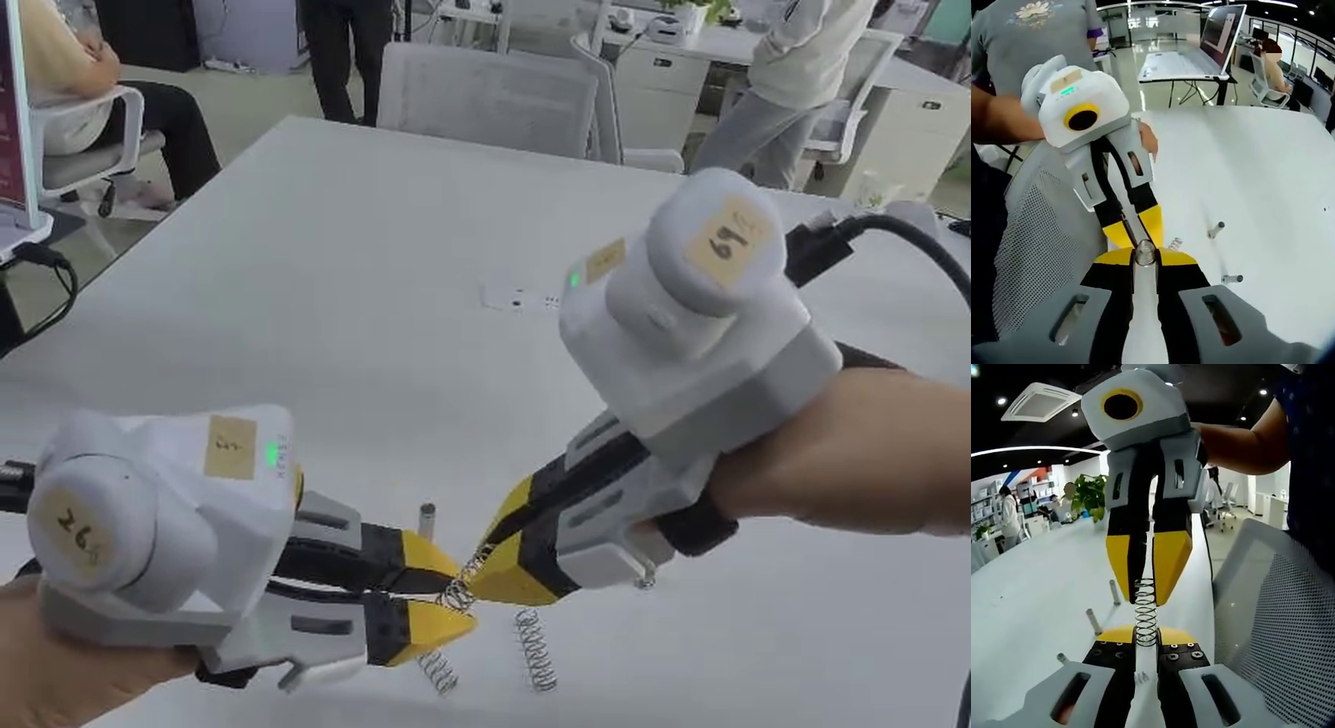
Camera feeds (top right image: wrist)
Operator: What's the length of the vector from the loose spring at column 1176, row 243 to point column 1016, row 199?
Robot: ~26.3 cm
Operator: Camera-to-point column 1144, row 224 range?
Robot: ~14.6 cm
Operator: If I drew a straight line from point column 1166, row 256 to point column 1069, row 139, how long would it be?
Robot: ~11.6 cm
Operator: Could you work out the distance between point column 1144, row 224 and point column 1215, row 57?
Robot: ~52.4 cm
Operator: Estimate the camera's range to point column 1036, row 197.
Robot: ~18.8 cm
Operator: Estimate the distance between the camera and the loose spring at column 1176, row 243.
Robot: ~26.8 cm
